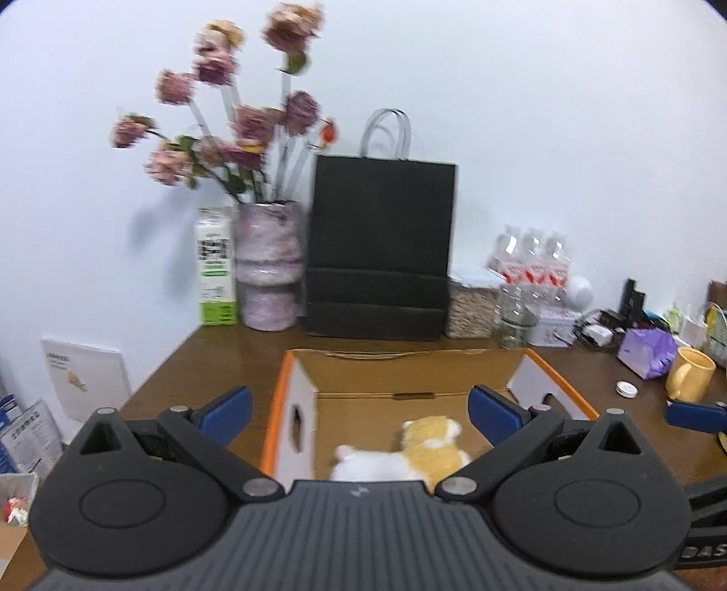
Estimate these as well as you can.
Could you estimate how far pixel <479, 32> is from the camera (inches)?
Around 21.5 inches
Depth reading at pixel <593, 189> (inches)?
Around 25.8 inches
Give the depth of pixel <451, 184> relative to the camera. (Unit: inches)
Around 21.8 inches
From the camera, how far is pixel <416, 146> (inches)?
Around 25.3 inches
Report the depth value at pixel <629, 294>. (Unit: inches)
Around 28.2 inches
Work out how far pixel <629, 294> is from pixel <186, 214>. (Unit: inches)
Around 45.4 inches
What is the Euclidean distance between pixel <416, 146> and pixel <479, 32> (inches)?
Around 13.2 inches
Answer this for the image: pixel <186, 214> closer to the camera than pixel <289, 364>? True or false?
False
